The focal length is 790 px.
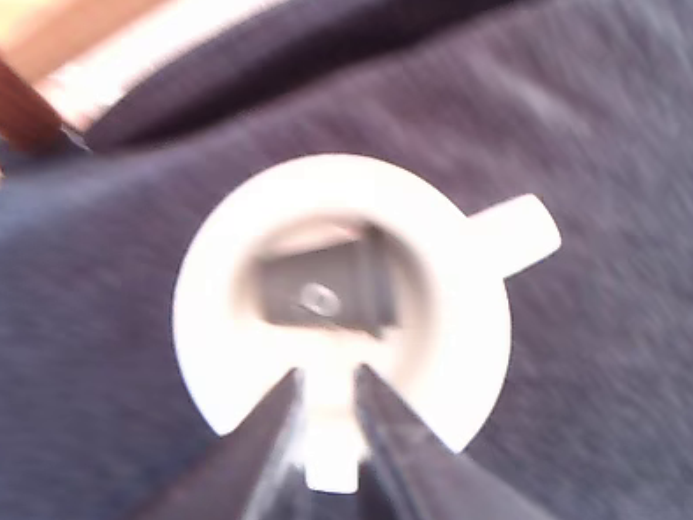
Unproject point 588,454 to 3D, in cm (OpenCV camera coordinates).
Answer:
(8.1, 6.5, 28.2)

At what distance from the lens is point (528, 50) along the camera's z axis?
10.85 inches

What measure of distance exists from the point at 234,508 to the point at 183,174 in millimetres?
186

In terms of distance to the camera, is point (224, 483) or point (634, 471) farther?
point (634, 471)

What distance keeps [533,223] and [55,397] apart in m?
0.169

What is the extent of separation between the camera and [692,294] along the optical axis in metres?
0.286

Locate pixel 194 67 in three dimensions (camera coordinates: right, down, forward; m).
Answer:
(-0.053, -0.067, 0.269)

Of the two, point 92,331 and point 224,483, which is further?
point 92,331

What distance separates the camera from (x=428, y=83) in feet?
0.889

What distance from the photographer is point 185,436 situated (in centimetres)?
26.0

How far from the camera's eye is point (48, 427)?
0.254 meters

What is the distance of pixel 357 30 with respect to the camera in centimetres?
27.6

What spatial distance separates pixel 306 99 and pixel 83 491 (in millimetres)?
147

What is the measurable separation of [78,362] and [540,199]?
0.538 ft

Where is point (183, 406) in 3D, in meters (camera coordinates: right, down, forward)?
(-0.053, 0.048, 0.260)

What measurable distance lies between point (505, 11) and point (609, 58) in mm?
40

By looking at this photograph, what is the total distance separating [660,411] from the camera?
11.23 inches

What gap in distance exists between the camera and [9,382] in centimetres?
25.2

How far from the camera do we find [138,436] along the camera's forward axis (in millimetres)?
258

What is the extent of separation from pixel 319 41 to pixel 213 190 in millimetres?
65
